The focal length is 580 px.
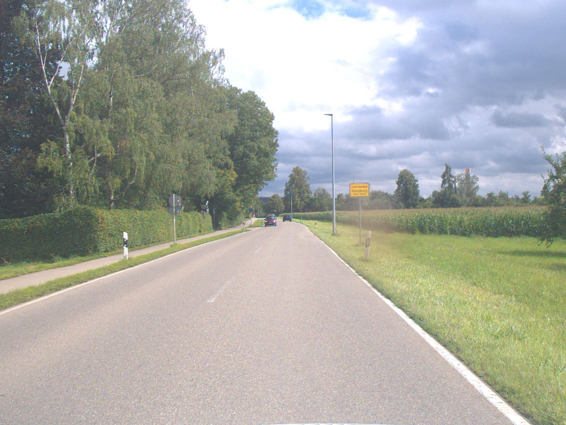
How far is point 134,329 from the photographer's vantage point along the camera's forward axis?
7722 millimetres

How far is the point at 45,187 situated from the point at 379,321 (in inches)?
1256

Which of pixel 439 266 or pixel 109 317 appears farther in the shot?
pixel 439 266

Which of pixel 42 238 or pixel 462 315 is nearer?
pixel 462 315

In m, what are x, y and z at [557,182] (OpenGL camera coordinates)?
(13.62, 1.42, -28.14)

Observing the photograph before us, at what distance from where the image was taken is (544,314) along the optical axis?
9.46 metres

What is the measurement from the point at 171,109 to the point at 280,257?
28.5 metres

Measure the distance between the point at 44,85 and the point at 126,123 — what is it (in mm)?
8883

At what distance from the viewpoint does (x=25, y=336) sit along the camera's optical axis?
7.57 m

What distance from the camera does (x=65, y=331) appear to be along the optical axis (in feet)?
24.7

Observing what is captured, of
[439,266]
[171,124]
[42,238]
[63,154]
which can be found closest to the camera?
[439,266]

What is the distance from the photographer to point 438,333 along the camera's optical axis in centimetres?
732

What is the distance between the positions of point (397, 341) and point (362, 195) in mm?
20841

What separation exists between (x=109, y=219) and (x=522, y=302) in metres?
25.6

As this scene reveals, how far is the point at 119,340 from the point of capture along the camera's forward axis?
704cm

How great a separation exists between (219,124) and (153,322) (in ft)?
179

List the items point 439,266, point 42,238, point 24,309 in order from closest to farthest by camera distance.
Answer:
point 24,309 < point 439,266 < point 42,238

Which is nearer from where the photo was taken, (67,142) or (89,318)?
(89,318)

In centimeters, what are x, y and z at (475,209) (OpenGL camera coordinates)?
(1773, 27, -5237)

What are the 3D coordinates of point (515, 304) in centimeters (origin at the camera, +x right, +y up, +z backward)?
(432, -162, -1056)

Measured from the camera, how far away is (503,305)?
10.4 m

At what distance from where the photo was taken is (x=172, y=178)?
48.9 metres

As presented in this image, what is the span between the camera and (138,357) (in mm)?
6215
